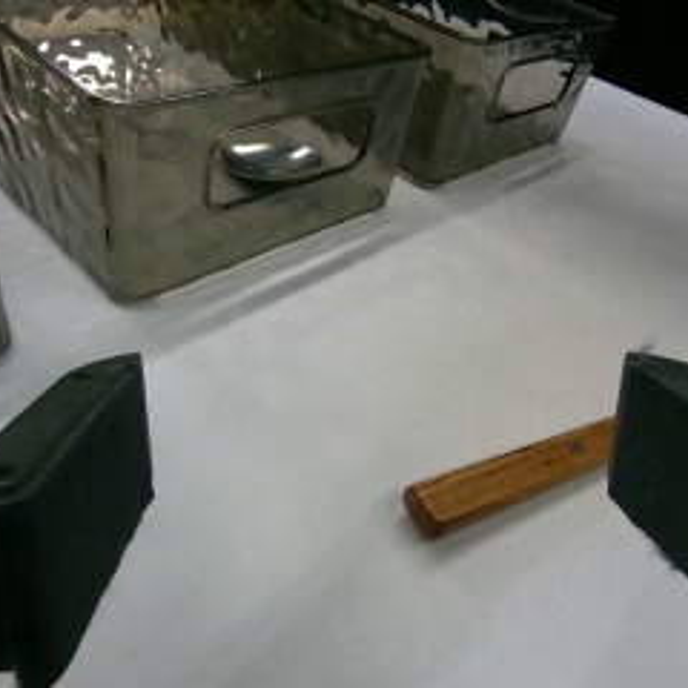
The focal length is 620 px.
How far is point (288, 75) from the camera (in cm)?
21.3
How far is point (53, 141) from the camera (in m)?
0.209
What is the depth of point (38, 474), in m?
0.066
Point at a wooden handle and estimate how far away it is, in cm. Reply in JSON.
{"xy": [483, 488], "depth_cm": 18.0}
